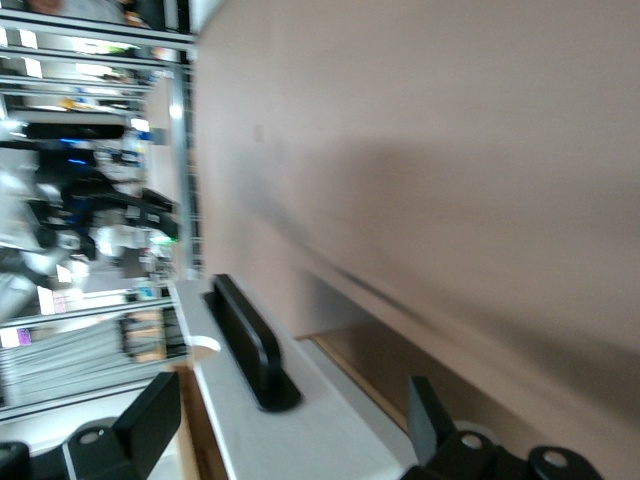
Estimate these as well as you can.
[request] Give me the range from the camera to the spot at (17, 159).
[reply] Around 42.7 cm.
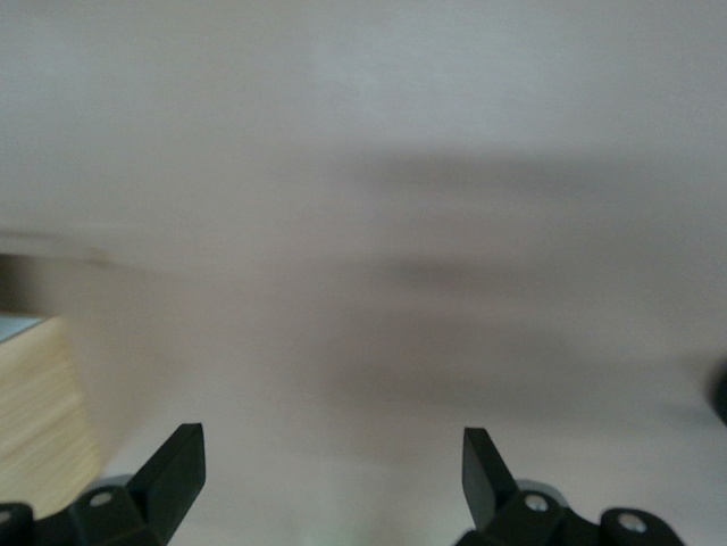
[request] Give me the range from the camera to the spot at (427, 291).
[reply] Around 46.4 cm.
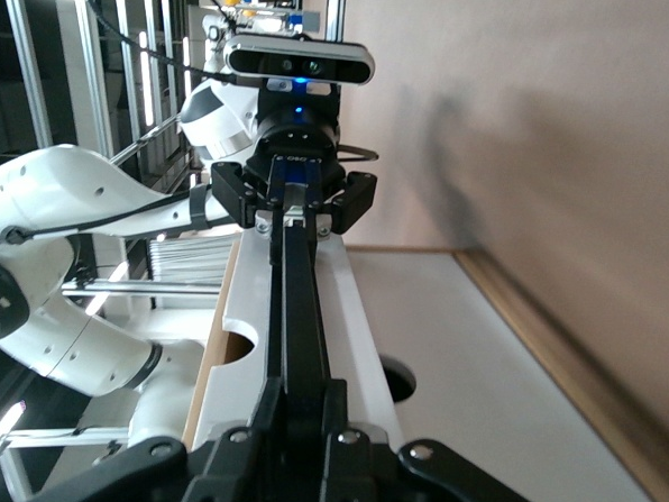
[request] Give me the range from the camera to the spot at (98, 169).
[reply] Around 50.1 cm.
